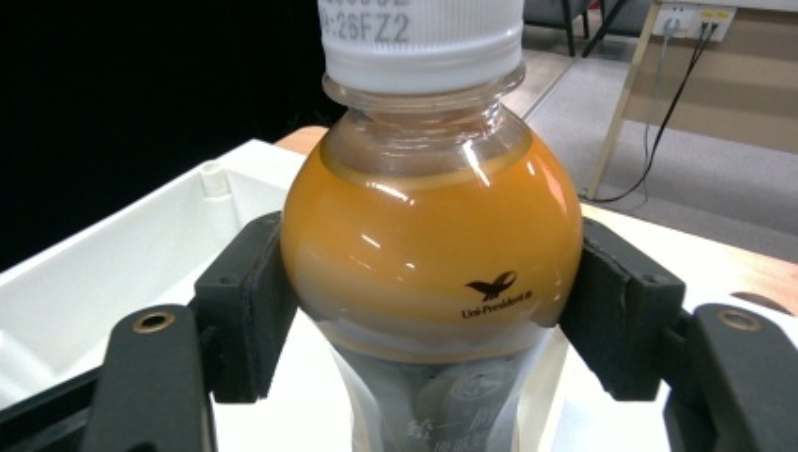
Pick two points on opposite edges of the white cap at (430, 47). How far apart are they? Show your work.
Physical size ≈ 3.2 cm
Opposite edges: (324, 47), (520, 47)
Size in pixels = 520 - 324 = 196 px
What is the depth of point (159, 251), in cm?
30.5
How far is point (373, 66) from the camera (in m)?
0.06
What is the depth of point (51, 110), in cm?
83.0
